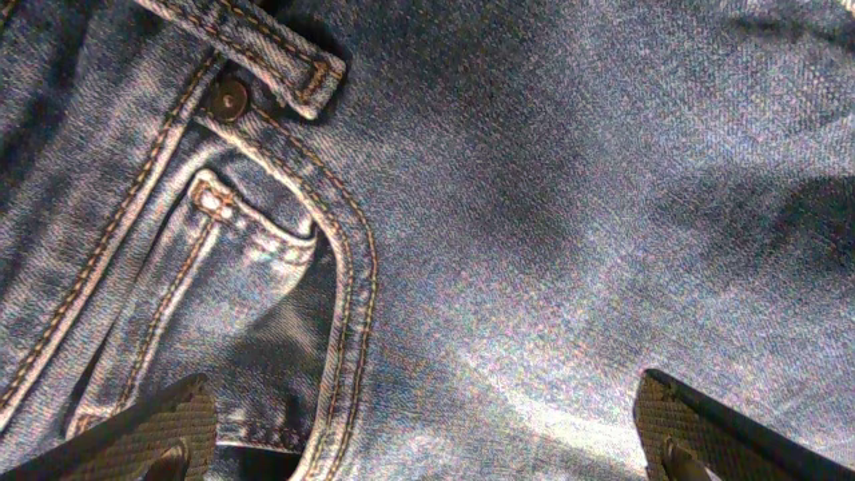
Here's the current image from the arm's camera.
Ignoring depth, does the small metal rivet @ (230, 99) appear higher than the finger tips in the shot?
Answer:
Yes.
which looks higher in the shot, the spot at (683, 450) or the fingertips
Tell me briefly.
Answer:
In the shot, the fingertips appear higher than the spot at (683, 450).
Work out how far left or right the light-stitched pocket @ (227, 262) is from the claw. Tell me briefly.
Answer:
About 6.0 cm left, I think.
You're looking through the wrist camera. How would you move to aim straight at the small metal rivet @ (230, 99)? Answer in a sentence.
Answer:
Move 5.2 cm left and 5.6 cm up to align with the small metal rivet @ (230, 99).
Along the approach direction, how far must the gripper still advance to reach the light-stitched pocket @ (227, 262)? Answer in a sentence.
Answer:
I'd say 4.4 cm.
